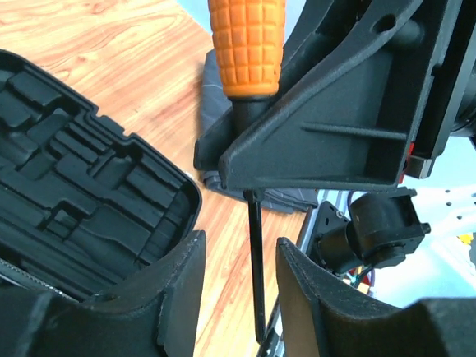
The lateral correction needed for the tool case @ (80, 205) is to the left.
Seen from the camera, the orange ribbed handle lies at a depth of 0.100 m.
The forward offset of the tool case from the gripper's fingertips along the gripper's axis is 0.095 m.
